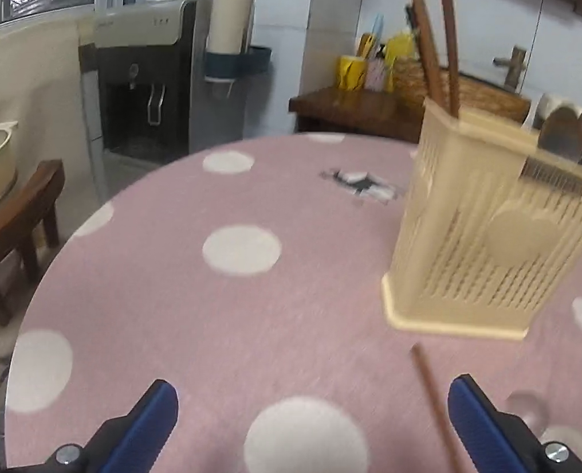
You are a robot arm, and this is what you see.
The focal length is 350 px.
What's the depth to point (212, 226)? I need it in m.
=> 0.343 metres
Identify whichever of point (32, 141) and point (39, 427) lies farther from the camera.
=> Point (32, 141)
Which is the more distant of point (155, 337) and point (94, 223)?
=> Point (94, 223)
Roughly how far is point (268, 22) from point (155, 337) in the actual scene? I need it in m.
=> 0.883 metres
